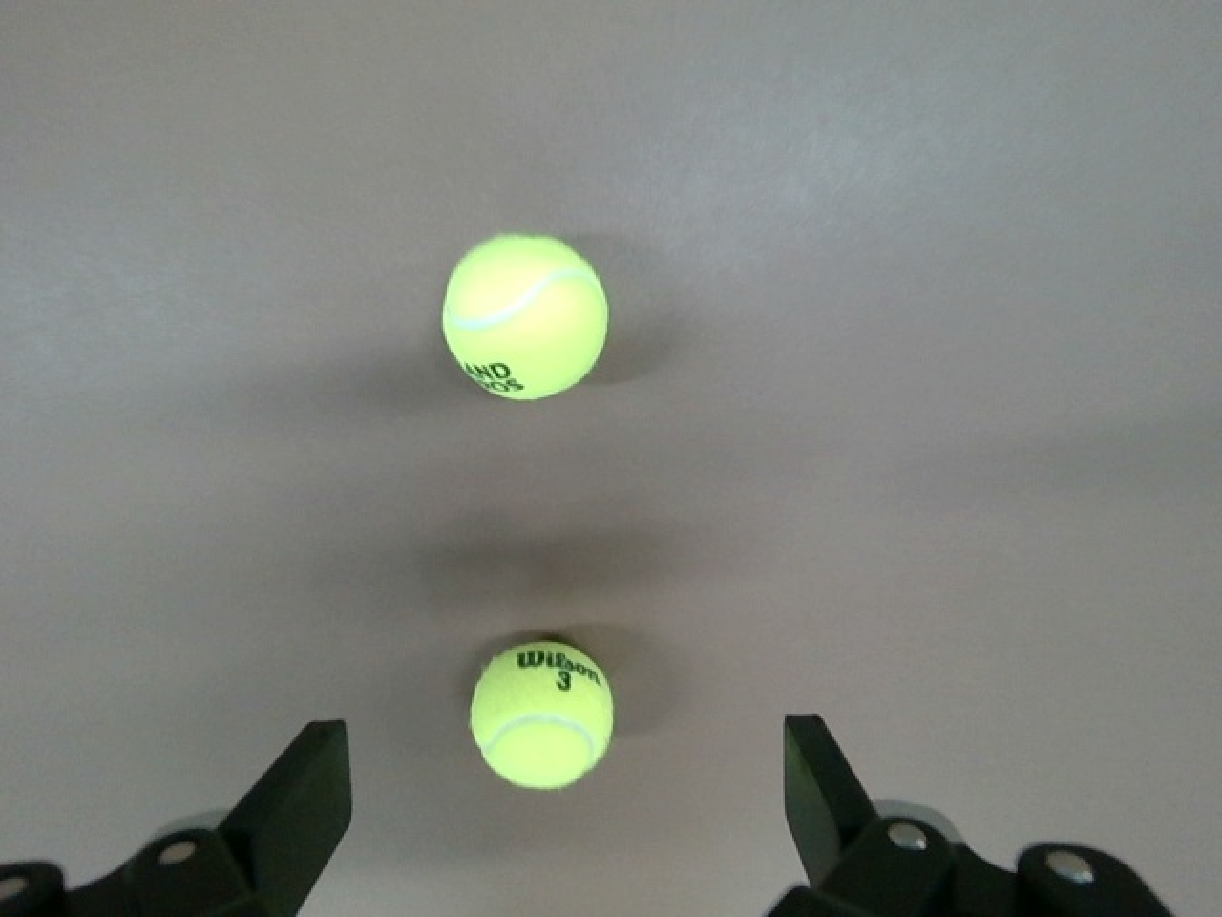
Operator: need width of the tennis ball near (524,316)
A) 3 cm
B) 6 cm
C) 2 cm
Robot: B)
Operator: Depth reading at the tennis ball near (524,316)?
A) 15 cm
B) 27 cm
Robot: B)
